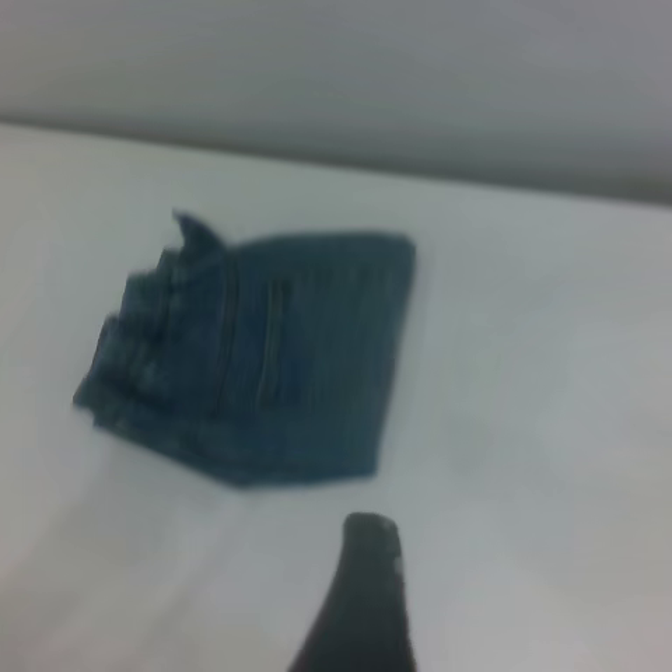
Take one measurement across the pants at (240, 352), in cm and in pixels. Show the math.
Physical size ≈ 22.6 cm
Edges: (217, 477), (262, 239)
Size in the image = √((262 - 217)² + (477 - 239)²) = 242 px
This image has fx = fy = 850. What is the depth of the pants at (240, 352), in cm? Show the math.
Depth = focal length × physical size / size in the image = 850 × 22.6 / 242 = 79.4 cm
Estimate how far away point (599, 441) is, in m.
0.638
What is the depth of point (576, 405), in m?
0.655
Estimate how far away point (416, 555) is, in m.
0.110
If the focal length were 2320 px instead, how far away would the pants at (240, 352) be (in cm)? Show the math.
Depth = focal length × physical size / size in the image = 2320 × 22.6 / 242 = 216.7 cm
